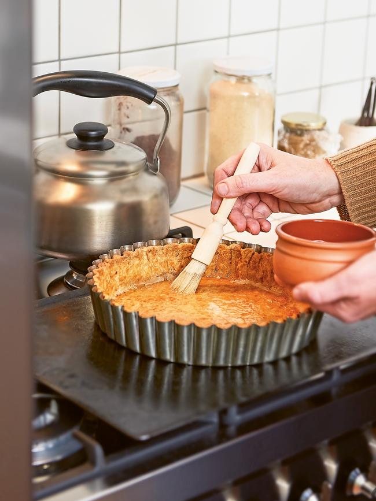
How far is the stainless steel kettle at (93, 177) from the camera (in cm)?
168.7
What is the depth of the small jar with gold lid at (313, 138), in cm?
220.2
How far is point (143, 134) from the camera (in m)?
2.00
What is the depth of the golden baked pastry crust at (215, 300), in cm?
157.9
